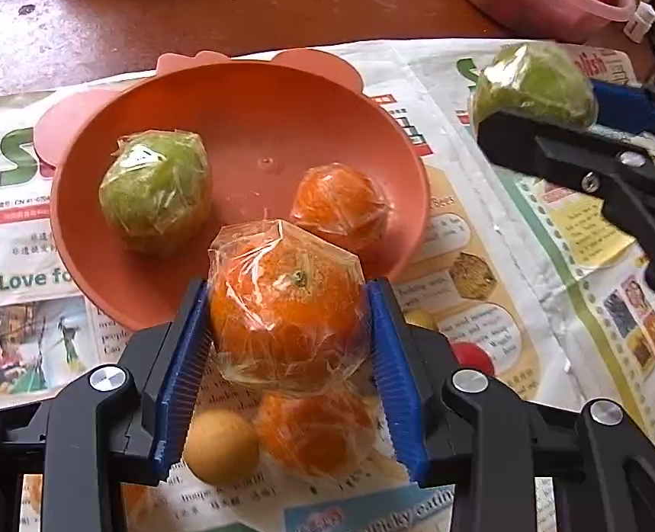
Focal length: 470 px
Can you tell me which is farther away, the surface at (597, 516) or the surface at (428, 422)? Answer: the surface at (428, 422)
Now find how far the surface at (243, 488) is from the surface at (415, 55). A rough figure will do. Write numbers in words. Answer: eleven inches
checking depth order, the surface at (415, 55) or the surface at (212, 339) nearer the camera? Answer: the surface at (212, 339)
Calculate the distance from the surface at (597, 516) to the surface at (557, 192). A rough figure will do. Write numbers in words. Answer: ten inches
How far into the scene is the surface at (557, 192), counting from the camera? A rough figure will do. Write numbers in words. Answer: ten inches
